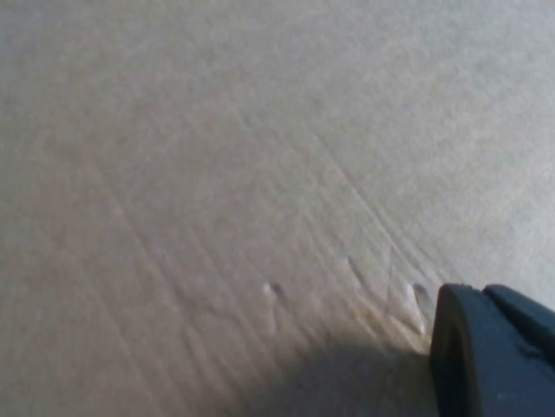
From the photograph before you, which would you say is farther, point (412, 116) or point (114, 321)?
point (412, 116)

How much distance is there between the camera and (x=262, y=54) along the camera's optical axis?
0.154 metres

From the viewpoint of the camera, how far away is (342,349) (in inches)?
4.34

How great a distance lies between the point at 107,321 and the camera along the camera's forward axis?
9.8 cm

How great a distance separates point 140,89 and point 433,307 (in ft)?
0.290

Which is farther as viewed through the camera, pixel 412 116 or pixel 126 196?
pixel 412 116

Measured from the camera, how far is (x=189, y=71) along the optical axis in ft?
0.462

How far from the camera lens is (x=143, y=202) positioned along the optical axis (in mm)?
114

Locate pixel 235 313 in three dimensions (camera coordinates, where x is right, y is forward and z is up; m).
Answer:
(-0.009, 0.107, -0.020)

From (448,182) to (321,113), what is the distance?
1.61 inches

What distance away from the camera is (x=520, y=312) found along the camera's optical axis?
0.101 metres

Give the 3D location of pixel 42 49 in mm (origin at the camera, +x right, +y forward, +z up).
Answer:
(-58, 129, 40)

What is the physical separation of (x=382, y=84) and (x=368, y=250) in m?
0.062

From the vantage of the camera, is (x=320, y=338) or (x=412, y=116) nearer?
(x=320, y=338)

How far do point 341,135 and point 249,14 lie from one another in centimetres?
5.1

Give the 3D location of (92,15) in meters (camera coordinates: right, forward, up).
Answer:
(-0.050, 0.141, 0.053)

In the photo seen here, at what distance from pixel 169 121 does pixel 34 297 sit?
53mm

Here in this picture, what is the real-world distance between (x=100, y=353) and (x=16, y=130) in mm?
53

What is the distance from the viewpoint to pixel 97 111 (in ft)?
0.408

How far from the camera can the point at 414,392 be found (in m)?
0.110

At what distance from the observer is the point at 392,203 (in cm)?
13.7
